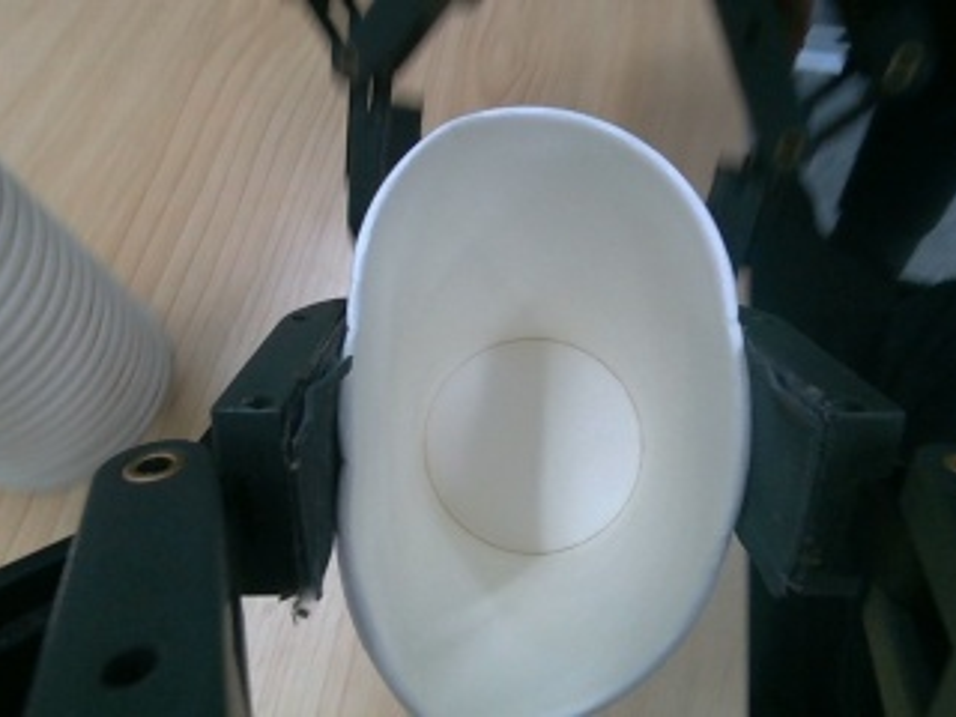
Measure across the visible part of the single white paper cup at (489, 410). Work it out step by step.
Real span ≈ 5.6 cm
Endpoints: (342, 410), (748, 410)
Apparent span = 748 − 342 = 406 px
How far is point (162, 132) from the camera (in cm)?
27.0
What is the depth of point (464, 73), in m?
0.28
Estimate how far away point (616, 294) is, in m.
0.12
